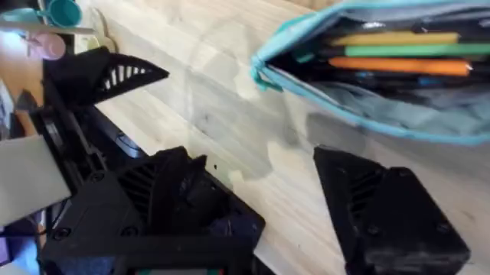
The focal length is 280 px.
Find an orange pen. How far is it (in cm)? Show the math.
Pixel: (398, 66)
Endpoints: (331, 65), (470, 67)
Apparent size = sqrt((470 - 331)**2 + (67 - 65)**2) = 139 px
Physical size ~ 11.0 cm
Depth = focal length * physical size / apparent size = 280 * 11.0 / 139 = 22.2 cm
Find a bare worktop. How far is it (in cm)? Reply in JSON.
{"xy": [230, 114], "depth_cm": 42.1}
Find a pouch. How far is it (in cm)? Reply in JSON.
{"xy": [398, 114], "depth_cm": 21.7}
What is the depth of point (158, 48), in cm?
49.3
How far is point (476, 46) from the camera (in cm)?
21.0
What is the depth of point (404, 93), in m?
0.243
